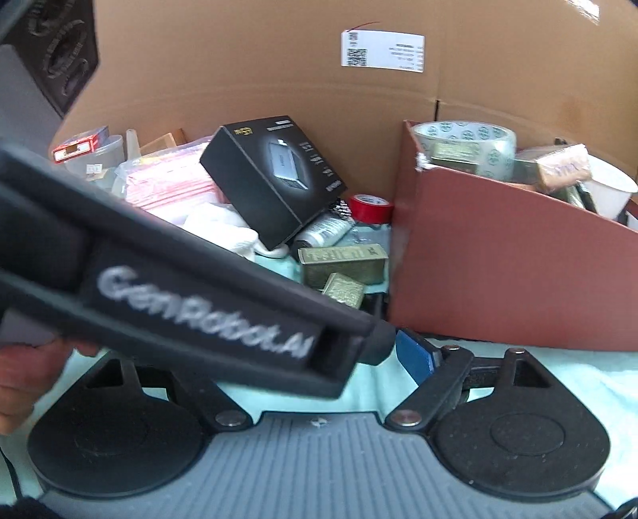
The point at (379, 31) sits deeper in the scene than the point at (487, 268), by 54 mm.
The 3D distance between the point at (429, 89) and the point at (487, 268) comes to 171 mm.
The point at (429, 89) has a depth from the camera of 213 mm.
